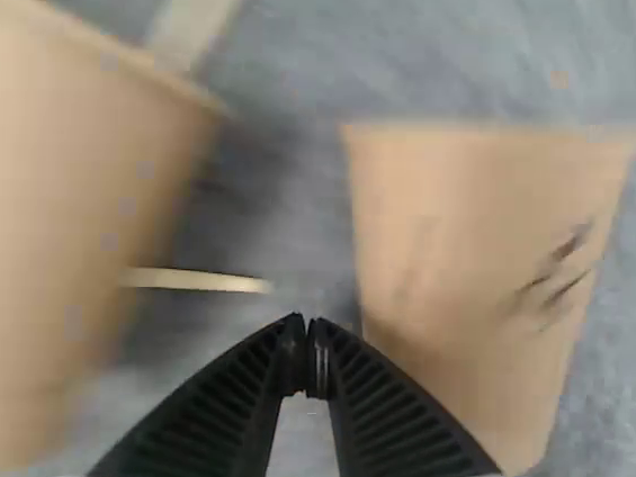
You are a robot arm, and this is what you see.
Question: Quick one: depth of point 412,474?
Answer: 81 mm

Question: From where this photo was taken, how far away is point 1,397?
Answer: 100 mm

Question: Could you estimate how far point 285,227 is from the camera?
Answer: 171 mm

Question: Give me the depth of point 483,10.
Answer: 177 mm

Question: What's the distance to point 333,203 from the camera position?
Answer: 173 mm

